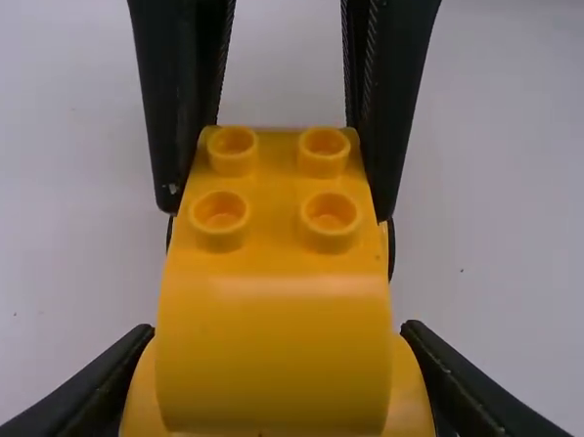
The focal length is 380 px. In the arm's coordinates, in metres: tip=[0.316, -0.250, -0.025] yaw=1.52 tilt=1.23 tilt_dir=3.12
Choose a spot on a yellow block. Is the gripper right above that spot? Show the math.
Yellow block: at (274, 343)
Where the gripper would land: (281, 344)
Offset right in the image ≈ 0.002 m
Offset up in the image ≈ -0.017 m
Image right, in the arm's axes = (cos(yaw), sin(yaw)) = (cos(1.52), sin(1.52)) = (0.051, 0.999)
Image up, in the arm's axes = (-sin(yaw), cos(yaw)) = (-0.999, 0.051)
Move = offset right · image right + offset up · image up = 0.002 · (0.051, 0.999) + (-0.017) · (-0.999, 0.051) = (0.017, 0.001) m
New position = tip + move = (0.316, -0.250) + (0.017, 0.001) = (0.333, -0.249) m
Length of the move = √(0.017² + 0.001²) = 0.017 m
Lined up (within 0.02 m)? 0.017 < 0.02, so yes
